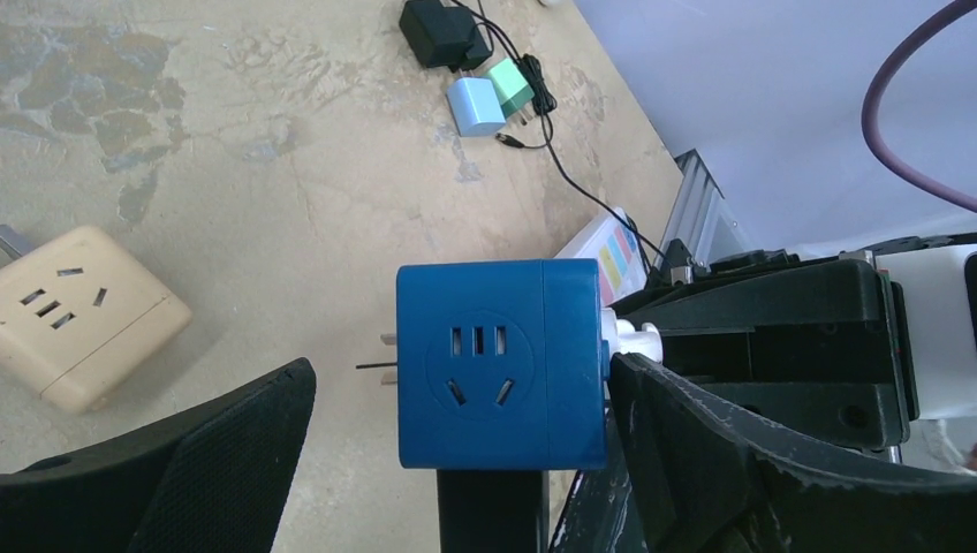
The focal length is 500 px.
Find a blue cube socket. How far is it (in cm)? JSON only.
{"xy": [504, 360], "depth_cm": 12.9}
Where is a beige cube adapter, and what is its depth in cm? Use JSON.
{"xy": [90, 311], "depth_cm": 19.2}
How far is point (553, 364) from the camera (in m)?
0.128
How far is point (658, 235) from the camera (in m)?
0.637
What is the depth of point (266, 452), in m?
0.110
